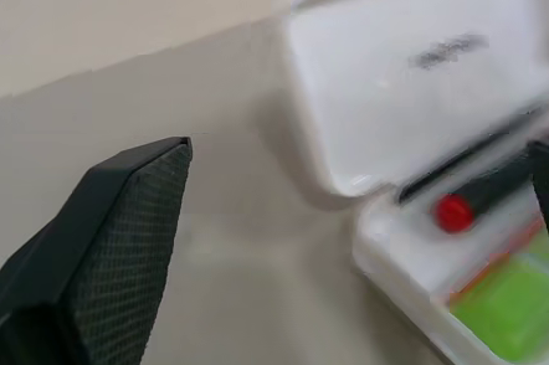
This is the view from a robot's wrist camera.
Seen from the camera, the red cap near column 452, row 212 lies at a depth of twenty centimetres.
